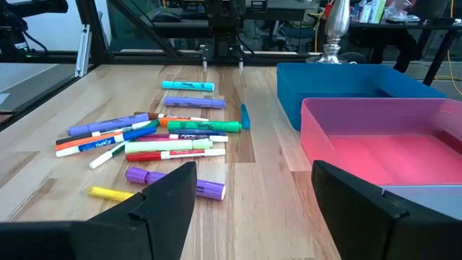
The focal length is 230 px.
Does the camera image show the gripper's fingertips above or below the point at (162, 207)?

above

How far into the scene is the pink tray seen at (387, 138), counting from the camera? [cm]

~38.9 cm

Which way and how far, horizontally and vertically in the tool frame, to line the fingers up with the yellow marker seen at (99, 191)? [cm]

left by 16.7 cm; down by 10.5 cm

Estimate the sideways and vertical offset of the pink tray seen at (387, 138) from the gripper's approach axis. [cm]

right by 24.3 cm; down by 9.4 cm

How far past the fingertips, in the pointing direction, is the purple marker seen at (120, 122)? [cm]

~26.5 cm

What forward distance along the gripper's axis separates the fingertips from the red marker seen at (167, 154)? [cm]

~19.5 cm

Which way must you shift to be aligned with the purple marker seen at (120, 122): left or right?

left

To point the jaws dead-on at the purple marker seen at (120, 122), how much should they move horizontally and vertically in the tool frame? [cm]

left by 19.9 cm; down by 6.7 cm

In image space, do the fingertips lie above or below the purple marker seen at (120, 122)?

below

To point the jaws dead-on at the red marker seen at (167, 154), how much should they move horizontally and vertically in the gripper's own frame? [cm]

left by 10.5 cm; down by 9.1 cm

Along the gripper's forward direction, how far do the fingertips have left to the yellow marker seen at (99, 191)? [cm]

~12.8 cm

